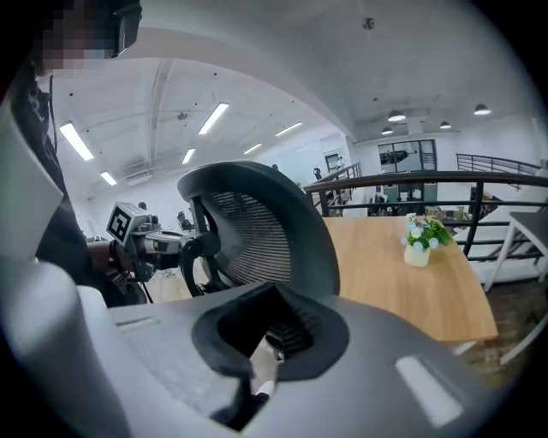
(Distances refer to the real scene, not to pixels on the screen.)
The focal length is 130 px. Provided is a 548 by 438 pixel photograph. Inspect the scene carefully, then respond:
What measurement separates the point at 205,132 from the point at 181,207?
3544 millimetres

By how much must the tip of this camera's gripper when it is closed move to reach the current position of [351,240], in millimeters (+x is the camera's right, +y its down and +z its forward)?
(436, 80, 552)

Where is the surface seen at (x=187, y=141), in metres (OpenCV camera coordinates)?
(-3.386, -2.922, 3.991)

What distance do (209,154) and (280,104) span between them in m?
3.615

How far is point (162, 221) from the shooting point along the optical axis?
13.874ft

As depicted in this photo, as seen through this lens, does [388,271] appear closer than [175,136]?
Yes

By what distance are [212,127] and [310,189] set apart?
15.478 feet

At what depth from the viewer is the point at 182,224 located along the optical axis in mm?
4462

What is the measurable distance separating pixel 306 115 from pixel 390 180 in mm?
5352

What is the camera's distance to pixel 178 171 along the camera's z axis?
4.477m

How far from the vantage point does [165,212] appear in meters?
4.344

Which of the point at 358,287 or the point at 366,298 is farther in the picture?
the point at 358,287

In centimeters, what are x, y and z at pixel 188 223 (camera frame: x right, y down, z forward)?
(-338.0, 25.4, 452.0)

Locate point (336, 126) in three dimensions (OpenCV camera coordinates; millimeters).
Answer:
(1676, -2471, 2875)

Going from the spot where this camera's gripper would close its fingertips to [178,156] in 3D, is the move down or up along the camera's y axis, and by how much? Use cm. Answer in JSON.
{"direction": "up", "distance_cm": 258.9}

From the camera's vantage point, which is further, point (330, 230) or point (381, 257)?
point (330, 230)

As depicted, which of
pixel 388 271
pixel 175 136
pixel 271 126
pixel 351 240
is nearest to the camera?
pixel 388 271

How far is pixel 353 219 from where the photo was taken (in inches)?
35.07

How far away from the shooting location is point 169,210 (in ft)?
14.559

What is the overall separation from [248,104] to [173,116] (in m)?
2.212

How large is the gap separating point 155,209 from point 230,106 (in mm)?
4663

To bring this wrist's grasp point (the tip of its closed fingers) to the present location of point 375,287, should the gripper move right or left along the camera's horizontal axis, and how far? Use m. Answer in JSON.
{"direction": "right", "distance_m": 0.363}

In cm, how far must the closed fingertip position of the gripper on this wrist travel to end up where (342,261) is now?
56.0

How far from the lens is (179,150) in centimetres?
431.6

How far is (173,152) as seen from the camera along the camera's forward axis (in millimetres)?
4222

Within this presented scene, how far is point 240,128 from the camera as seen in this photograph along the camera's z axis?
15.221ft

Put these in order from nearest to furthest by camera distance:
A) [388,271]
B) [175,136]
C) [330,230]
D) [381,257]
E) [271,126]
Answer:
[388,271], [381,257], [330,230], [175,136], [271,126]
